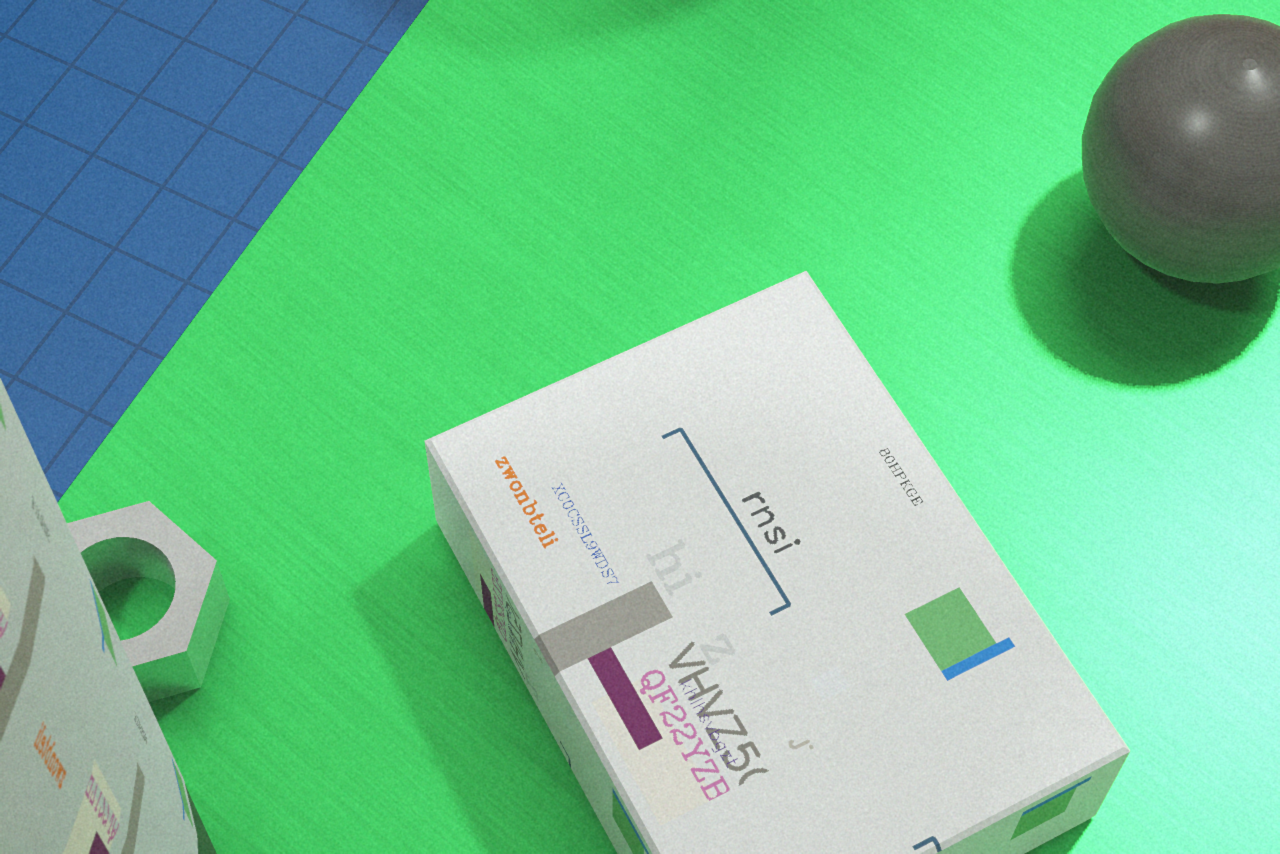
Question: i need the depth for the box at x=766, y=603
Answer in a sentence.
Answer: The depth is 31.6 centimetres.

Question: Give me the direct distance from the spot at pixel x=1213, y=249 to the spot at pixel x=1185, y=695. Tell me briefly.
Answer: Close to 6.9 centimetres.

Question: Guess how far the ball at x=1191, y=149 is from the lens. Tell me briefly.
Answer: About 34.3 centimetres.

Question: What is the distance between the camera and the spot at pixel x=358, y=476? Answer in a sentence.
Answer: It's 35.6 centimetres away.

